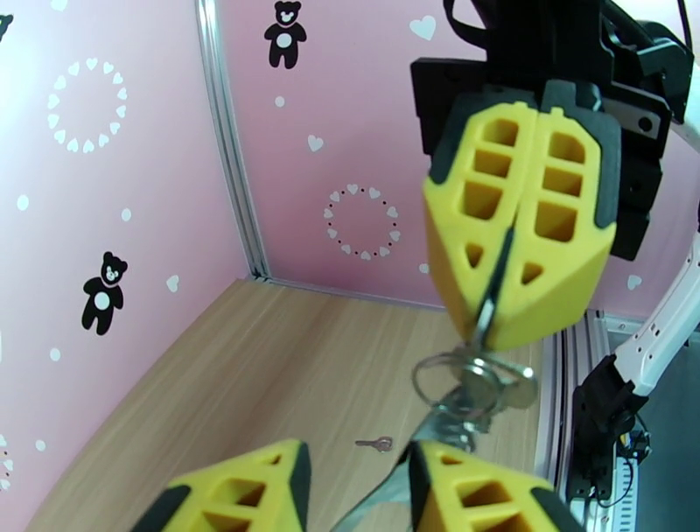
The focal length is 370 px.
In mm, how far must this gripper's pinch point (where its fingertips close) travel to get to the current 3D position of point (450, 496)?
32

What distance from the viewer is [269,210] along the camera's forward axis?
0.83m

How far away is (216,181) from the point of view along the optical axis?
77.3 cm

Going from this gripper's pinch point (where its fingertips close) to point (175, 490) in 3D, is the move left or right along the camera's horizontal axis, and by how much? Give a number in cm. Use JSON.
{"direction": "left", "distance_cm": 4.0}

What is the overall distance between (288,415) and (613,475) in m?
0.49

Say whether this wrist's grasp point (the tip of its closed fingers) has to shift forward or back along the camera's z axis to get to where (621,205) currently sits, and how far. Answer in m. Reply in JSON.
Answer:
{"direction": "forward", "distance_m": 0.023}

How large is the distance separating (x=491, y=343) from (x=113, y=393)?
0.72 m

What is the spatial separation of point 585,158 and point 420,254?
654mm

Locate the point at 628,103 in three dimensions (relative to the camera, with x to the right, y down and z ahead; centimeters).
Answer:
(9.8, -6.2, 9.2)

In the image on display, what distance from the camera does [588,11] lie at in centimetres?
8.1

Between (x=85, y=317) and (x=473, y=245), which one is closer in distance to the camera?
(x=473, y=245)

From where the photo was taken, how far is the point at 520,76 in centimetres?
10.8

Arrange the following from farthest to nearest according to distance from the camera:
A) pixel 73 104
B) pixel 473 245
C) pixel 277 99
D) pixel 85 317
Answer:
pixel 277 99
pixel 85 317
pixel 73 104
pixel 473 245

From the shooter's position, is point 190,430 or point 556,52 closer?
point 556,52

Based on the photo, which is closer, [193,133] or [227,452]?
[227,452]

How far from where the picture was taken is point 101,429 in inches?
19.45

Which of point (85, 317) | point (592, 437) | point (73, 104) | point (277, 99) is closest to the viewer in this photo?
point (592, 437)

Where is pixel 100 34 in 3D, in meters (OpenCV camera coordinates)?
(-0.465, -0.430, 0.403)

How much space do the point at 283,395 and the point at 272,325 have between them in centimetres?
18.6

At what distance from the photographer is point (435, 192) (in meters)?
0.09

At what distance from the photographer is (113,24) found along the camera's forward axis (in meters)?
0.42

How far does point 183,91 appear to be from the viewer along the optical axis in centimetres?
62.9

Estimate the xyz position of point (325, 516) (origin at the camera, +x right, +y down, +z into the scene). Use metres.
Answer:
(-0.041, 0.303, 0.380)

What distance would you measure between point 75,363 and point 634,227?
0.72m

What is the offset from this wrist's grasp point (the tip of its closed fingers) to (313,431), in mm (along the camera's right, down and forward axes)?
(-67, 181, 406)

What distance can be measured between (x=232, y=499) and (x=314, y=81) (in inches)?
27.29

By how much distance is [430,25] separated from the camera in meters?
0.48
